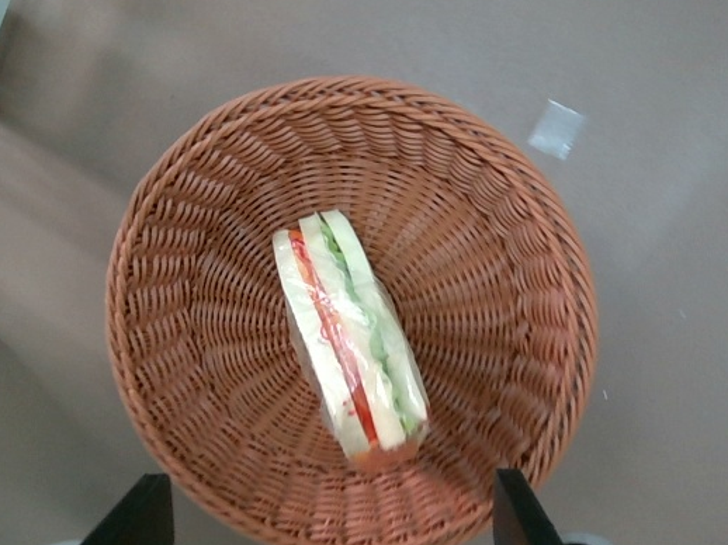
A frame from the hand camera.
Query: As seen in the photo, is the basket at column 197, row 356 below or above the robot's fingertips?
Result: above
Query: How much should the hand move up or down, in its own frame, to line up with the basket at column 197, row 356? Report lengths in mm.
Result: down by 37
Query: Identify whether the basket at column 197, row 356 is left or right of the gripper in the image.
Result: left
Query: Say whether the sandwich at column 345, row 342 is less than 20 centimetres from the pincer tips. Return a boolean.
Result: true
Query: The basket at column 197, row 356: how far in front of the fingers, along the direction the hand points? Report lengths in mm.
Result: 215
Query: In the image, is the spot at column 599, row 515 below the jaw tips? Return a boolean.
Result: true
